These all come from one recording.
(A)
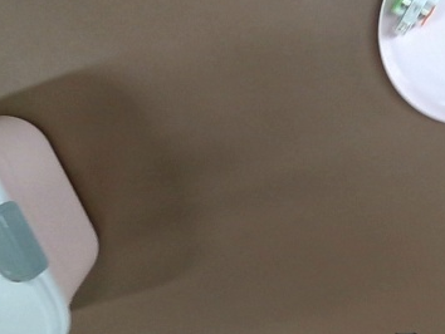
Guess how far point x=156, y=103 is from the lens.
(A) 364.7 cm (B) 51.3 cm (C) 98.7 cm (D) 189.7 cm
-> (B)
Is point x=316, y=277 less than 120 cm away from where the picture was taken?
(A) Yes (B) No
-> (A)
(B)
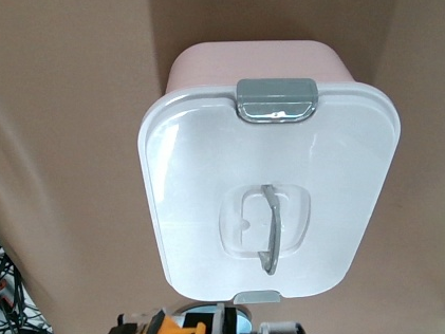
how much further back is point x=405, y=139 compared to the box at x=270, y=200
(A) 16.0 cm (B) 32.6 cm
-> (A)
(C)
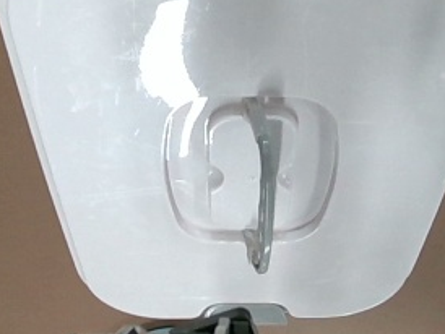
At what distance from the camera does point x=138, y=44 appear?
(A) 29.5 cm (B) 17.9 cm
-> (A)
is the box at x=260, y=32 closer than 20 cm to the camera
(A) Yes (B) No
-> (B)
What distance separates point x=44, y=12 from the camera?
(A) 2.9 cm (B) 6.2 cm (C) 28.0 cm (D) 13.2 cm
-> (C)
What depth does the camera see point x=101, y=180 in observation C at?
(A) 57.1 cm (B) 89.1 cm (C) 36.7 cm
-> (C)
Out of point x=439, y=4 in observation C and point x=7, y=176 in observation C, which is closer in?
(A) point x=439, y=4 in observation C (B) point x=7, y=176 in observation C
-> (A)
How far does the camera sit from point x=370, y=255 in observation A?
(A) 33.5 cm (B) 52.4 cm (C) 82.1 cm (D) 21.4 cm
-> (B)
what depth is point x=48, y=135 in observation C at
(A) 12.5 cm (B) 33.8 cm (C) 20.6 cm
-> (B)
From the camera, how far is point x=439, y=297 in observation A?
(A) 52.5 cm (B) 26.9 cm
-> (A)
